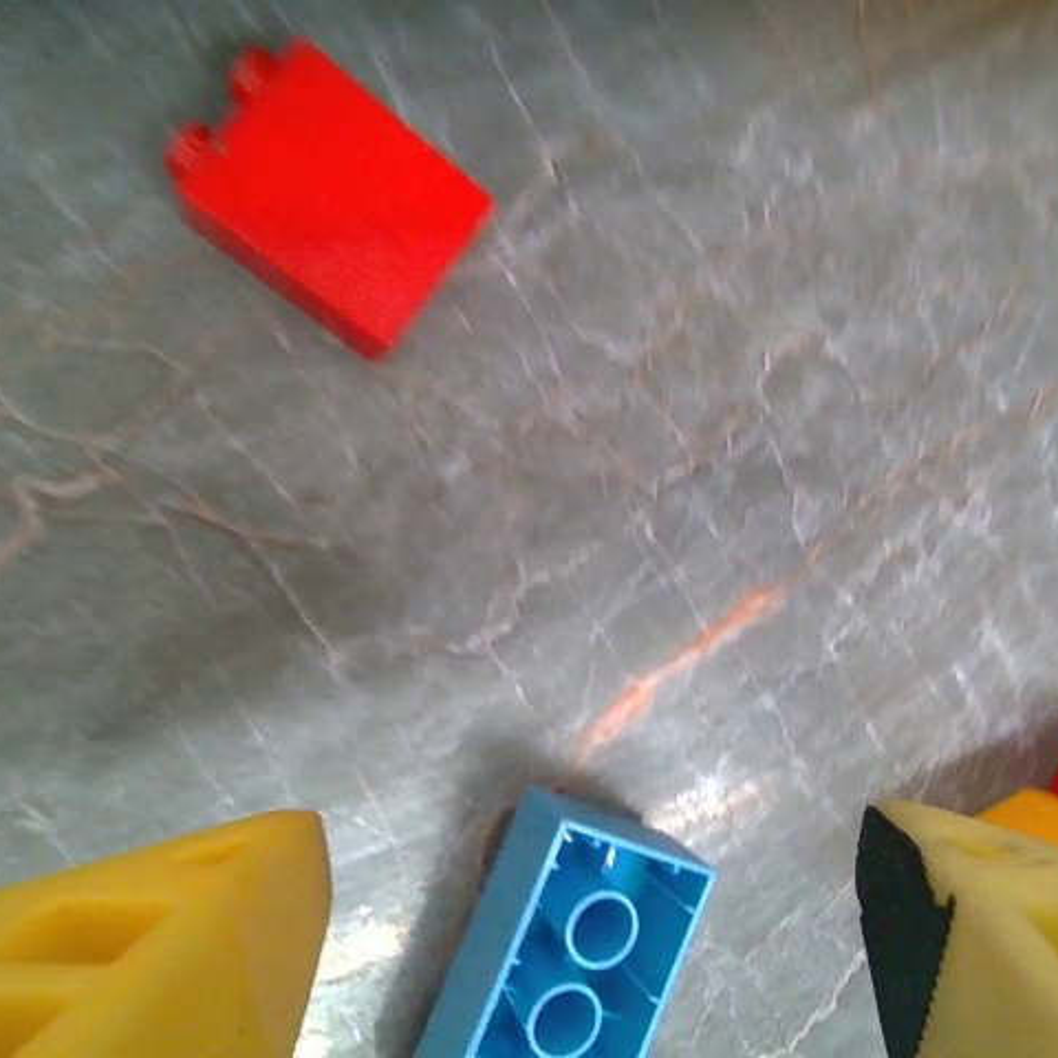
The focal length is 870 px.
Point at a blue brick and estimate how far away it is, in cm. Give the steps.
Location: (569, 962)
Edges: (471, 917), (666, 993)
Apparent size = sqrt((666 - 471)^2 + (993 - 917)^2) = 209 px
Real size: about 3.6 cm
Distance from the camera = focal length * real size / apparent size = 870 * 3.6 / 209 = 15.0 cm
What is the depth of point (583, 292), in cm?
16.5
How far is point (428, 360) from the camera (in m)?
0.155
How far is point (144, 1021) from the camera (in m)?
0.060
